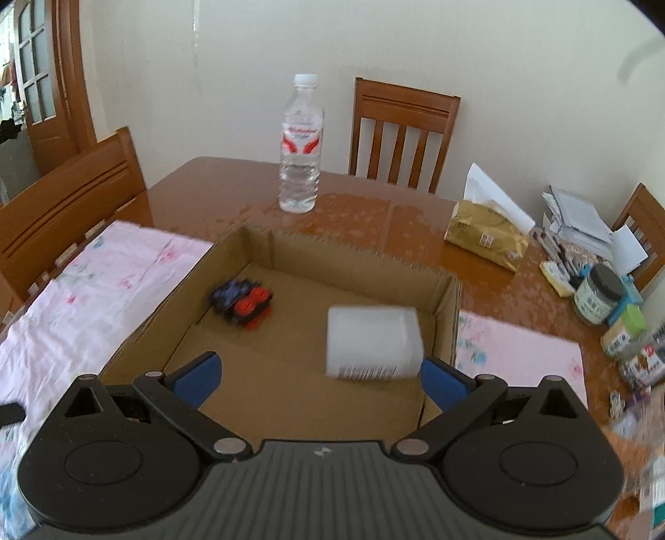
Less than 400 millimeters between the lens and the point at <353, 334>?
[A] Yes
[B] No
[A]
Tell me if the point at <469, 311> is beyond 200 millimeters from the camera.
[A] No
[B] Yes
[B]
Find the depth of the point at <448, 252>.
[A] 1262 millimeters
[B] 446 millimeters
[C] 631 millimeters
[D] 892 millimeters
[B]
Looking at this photo, would you say the point at <210, 301> is nearer to the camera than the point at <192, 95>?
[A] No
[B] Yes
[B]
Quick one: depth of the point at <578, 195>?
[A] 957 millimeters
[B] 560 millimeters
[A]
